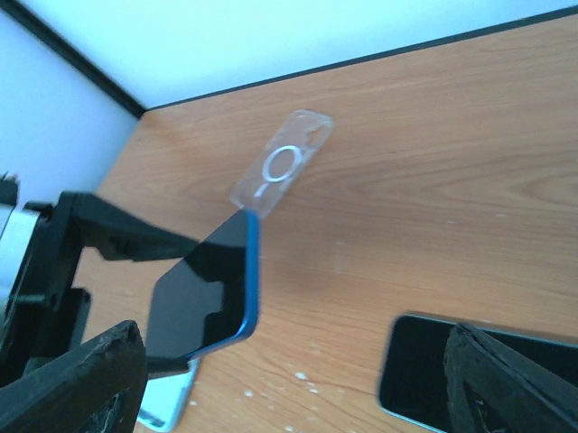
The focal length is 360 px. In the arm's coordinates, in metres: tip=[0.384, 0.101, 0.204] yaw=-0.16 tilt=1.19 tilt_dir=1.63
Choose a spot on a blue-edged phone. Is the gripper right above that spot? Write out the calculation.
Blue-edged phone: at (205, 299)
Where the gripper would land: (438, 418)
Offset right in the image ≈ -0.090 m
Offset up in the image ≈ 0.051 m
Image right, in the arm's axes = (cos(yaw), sin(yaw)) = (cos(-0.16), sin(-0.16)) = (0.987, -0.159)
Image up, in the arm's axes = (-sin(yaw), cos(yaw)) = (0.159, 0.987)
Move = offset right × image right + offset up × image up = -0.090 × (0.987, -0.159) + 0.051 × (0.159, 0.987) = (-0.081, 0.065) m
New position = tip + move = (0.384, 0.101) + (-0.081, 0.065) = (0.303, 0.166) m
Distance to move = √((-0.081)² + 0.065²) = 0.104 m
Lined up (within 0.02 m)? 0.104 ≥ 0.02, so no
